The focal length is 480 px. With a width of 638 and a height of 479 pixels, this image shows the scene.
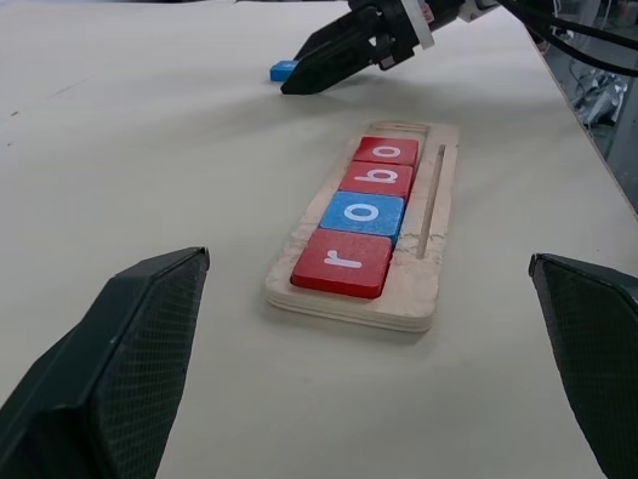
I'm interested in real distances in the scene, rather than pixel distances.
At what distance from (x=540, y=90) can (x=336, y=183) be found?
0.213 metres

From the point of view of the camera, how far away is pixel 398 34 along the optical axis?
32.9 cm

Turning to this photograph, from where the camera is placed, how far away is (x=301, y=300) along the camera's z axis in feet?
0.551

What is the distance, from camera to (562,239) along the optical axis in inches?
7.80

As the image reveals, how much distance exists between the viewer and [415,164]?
24.6cm

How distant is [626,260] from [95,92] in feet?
1.265

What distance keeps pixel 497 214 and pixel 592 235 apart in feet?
0.133

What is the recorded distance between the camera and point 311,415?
0.134m

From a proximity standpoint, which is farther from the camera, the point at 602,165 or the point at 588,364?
the point at 602,165

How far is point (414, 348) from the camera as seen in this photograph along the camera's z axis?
155 mm

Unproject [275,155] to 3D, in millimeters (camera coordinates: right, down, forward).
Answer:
(-24, -48, 274)

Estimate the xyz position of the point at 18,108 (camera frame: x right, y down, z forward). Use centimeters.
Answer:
(-22.6, -9.9, 36.4)

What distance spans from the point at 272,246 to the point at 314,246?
0.027 metres

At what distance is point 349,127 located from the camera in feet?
0.989

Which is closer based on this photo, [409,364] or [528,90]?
[409,364]

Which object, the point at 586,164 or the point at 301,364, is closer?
the point at 301,364

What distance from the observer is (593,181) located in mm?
239

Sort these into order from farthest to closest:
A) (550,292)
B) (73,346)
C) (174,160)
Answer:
(174,160), (550,292), (73,346)

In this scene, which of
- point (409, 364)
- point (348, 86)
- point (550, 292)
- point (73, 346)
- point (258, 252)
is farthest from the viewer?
point (348, 86)

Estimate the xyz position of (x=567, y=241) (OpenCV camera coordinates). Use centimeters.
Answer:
(10.4, 0.1, 19.6)

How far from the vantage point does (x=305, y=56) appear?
353mm
